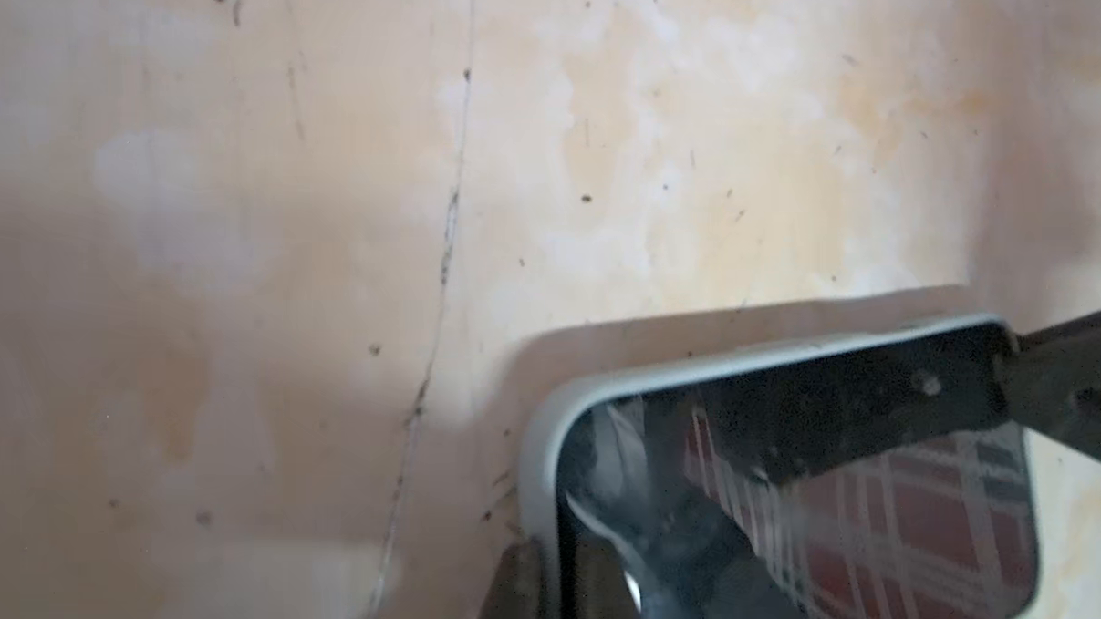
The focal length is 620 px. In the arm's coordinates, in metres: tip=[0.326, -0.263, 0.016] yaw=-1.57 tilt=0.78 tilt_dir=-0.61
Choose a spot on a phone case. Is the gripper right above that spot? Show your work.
Phone case: pixel (543, 455)
Where the gripper would land: (519, 558)
Gap right in the picture ≈ 0.000 m
Gap up in the picture ≈ 0.017 m
Picture right, in the arm's axes = (cos(yaw), sin(yaw)) = (cos(-1.57), sin(-1.57)) = (0.001, -1.000)
Picture up, in the arm's axes = (-sin(yaw), cos(yaw)) = (1.000, 0.001)
Move = gap right × picture right + gap up × picture up = 0.000 × (0.001, -1.000) + 0.017 × (1.000, 0.001) = (0.017, 0.000) m
Target = tip + move = (0.326, -0.263) + (0.017, 0.000) = (0.343, -0.263) m
Distance to move = √(0.017² + 0.000²) = 0.017 m
Lined up (within 0.02 m)? 0.017 < 0.02, so yes
